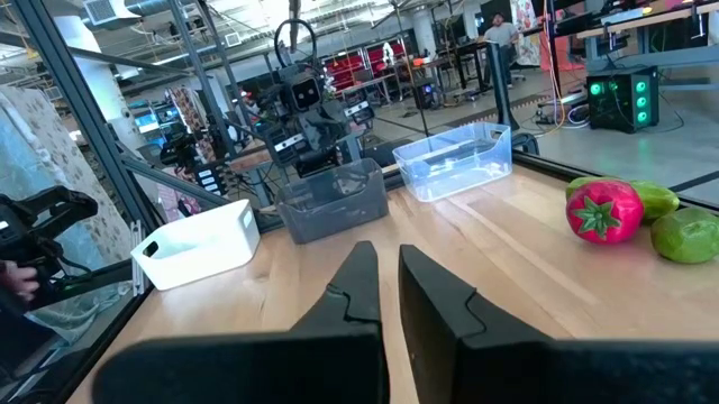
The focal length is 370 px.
Q1. Does forward motion of 8.1 centimetres put the gripper's fingertips on the near side of the point level with the lime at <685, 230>?
A1. Yes.

Q2. jaws left of the lime?
A2. Yes.

Q3. Horizontally, does moving the gripper right lead away from the tomato at <604, 209>?
A3. No.

